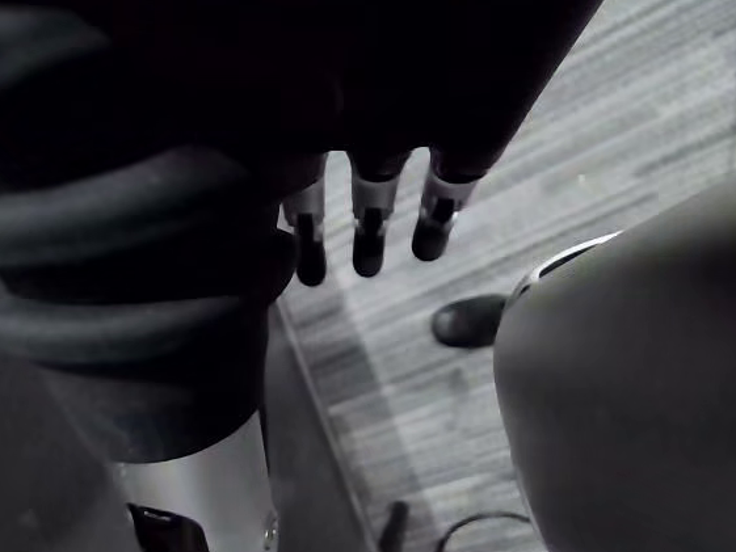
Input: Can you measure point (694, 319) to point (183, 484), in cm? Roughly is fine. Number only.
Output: 14
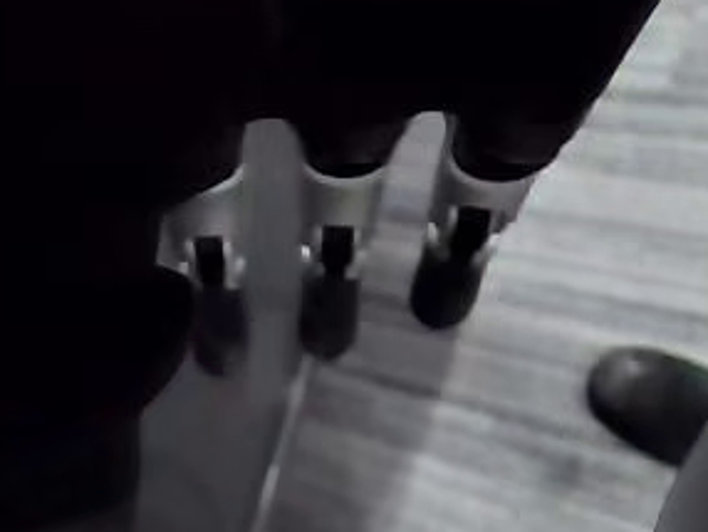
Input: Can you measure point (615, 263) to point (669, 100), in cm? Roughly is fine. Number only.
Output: 12
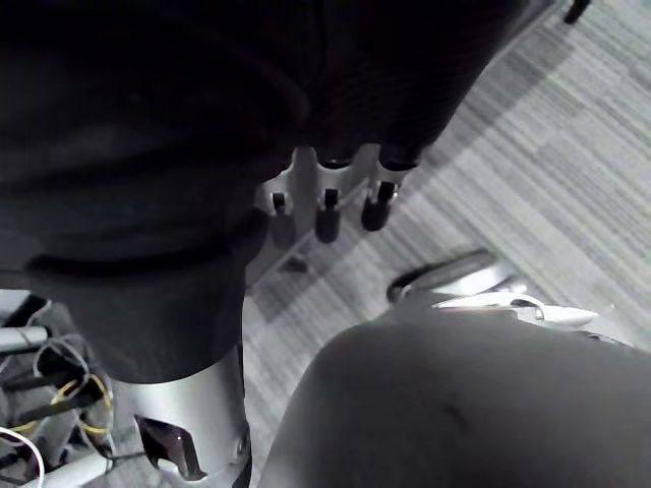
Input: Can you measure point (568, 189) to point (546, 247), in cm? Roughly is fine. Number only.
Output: 10
